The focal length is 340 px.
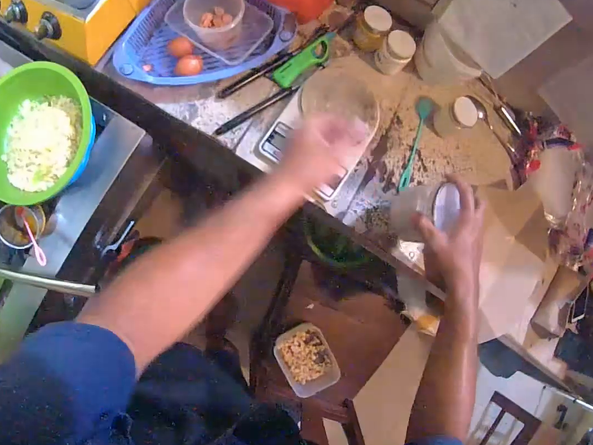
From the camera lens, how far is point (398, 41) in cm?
58.9

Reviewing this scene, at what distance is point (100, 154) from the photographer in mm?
527

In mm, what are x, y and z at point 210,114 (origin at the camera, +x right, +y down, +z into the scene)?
(-142, -184, 549)

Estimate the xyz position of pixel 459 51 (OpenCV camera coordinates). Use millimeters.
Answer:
(299, -270, 486)

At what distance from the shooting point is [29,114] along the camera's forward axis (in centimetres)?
45.8

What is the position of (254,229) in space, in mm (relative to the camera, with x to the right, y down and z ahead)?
(-44, 8, 361)

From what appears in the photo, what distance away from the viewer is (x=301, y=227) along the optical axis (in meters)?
0.891

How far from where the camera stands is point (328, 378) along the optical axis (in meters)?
0.946

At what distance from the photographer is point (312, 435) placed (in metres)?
0.721

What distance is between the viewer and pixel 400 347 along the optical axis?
1.764 metres

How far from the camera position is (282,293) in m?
0.912

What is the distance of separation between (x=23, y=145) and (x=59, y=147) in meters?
0.067

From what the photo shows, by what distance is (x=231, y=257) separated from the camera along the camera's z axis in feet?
1.179
